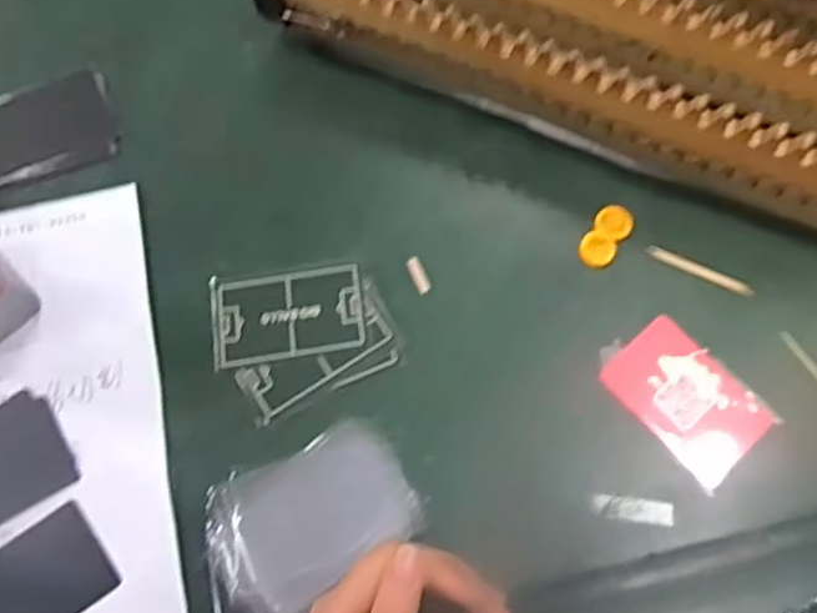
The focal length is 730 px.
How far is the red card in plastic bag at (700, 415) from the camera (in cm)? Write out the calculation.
Opposite edges: (606, 348), (730, 472)
True span ≈ 9.8 cm
Apparent span = √((730 - 606)² + (472 - 348)²) = 175 px
Distance from the camera = focal length × true span / apparent span = 730 × 9.8 / 175 = 40.9 cm
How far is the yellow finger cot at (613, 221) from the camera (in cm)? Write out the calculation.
Opposite edges: (595, 214), (632, 232)
True span ≈ 2.4 cm
Apparent span = √((632 - 595)² + (232 - 214)²) = 41 px
Distance from the camera = focal length × true span / apparent span = 730 × 2.4 / 41 = 42.7 cm
